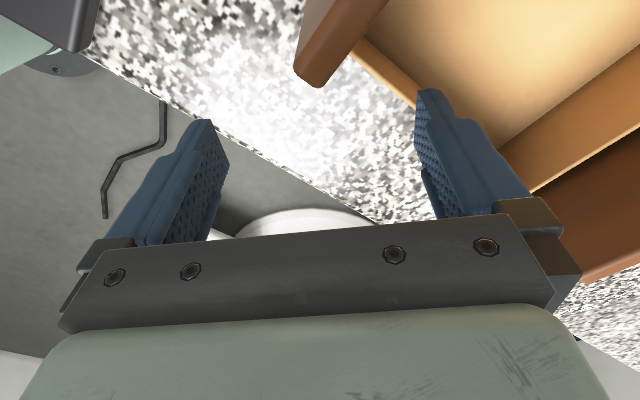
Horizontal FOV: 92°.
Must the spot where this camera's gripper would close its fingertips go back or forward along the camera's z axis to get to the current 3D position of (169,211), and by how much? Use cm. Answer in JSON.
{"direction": "back", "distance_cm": 4.9}

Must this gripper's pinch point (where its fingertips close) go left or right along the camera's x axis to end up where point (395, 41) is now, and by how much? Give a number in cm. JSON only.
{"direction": "right", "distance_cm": 4.9}

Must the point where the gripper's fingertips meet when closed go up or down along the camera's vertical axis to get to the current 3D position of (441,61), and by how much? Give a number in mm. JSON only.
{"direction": "up", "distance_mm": 55}

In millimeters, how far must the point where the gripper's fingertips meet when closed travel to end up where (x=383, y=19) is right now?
88

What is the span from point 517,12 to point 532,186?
0.106m

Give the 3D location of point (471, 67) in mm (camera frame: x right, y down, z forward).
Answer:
(98, -86, 199)

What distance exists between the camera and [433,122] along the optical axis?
0.115 metres

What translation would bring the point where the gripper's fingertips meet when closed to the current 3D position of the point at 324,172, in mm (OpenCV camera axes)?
(7, 8, 135)

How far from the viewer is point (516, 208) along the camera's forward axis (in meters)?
0.077

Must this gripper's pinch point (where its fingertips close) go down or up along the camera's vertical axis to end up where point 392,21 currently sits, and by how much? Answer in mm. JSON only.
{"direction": "up", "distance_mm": 72}

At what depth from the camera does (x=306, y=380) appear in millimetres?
47

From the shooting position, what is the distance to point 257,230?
64.80 inches

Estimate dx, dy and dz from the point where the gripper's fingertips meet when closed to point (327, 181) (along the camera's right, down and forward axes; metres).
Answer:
(0.010, 0.016, 0.142)

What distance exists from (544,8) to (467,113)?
0.226ft

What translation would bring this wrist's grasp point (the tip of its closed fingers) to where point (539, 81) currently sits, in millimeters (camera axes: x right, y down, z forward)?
(148, -45, 55)

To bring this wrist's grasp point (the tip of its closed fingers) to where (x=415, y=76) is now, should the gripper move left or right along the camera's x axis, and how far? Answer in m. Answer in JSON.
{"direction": "right", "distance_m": 0.065}

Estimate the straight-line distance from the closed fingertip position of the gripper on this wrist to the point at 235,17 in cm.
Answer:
11.1

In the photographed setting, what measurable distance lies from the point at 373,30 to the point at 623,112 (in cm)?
15.3

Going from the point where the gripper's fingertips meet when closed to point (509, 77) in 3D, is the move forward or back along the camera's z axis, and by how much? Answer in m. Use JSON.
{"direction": "forward", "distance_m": 0.053}

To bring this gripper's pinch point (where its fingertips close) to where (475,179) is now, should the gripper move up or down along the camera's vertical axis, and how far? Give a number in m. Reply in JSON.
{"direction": "down", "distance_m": 0.028}
